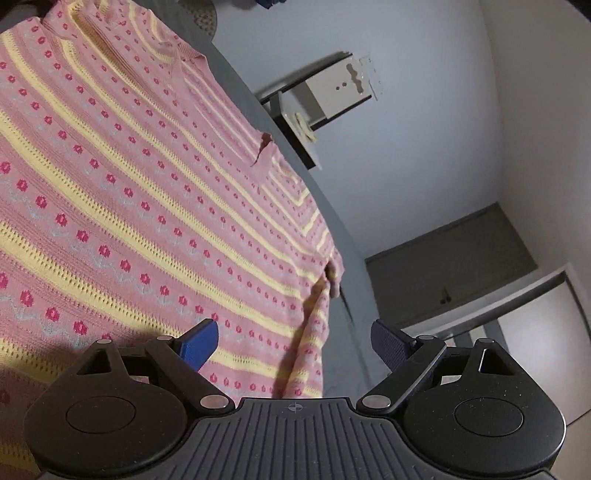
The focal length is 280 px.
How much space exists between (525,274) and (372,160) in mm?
1983

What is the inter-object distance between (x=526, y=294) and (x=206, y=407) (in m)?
2.65

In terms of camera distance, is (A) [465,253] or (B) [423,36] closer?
(B) [423,36]

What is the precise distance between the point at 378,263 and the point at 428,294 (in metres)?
0.72

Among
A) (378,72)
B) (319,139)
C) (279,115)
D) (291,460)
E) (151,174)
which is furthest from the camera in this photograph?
(319,139)

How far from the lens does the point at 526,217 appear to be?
2.06 meters

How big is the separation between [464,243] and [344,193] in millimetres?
1553

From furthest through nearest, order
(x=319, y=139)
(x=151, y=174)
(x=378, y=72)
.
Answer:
(x=319, y=139) → (x=378, y=72) → (x=151, y=174)

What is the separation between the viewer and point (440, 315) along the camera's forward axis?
7.799 feet

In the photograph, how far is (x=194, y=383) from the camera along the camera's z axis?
0.224ft

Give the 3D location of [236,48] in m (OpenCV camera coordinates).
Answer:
(-0.339, -1.212, 1.265)

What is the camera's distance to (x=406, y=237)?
2.89m

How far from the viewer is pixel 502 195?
7.967ft

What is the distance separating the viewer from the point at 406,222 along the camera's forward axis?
2.70 metres

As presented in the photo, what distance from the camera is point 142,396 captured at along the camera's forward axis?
0.180ft

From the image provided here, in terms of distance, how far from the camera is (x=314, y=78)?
1404 mm

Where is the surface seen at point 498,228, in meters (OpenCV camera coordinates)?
(2.289, -0.300, 2.493)

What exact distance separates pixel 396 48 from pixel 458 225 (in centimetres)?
214.8

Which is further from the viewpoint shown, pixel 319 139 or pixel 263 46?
pixel 319 139

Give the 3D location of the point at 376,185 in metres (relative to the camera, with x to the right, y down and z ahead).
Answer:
(0.696, -0.599, 2.245)

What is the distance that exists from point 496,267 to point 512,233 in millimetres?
491

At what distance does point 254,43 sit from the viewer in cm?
125.2

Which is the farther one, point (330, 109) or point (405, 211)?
point (405, 211)
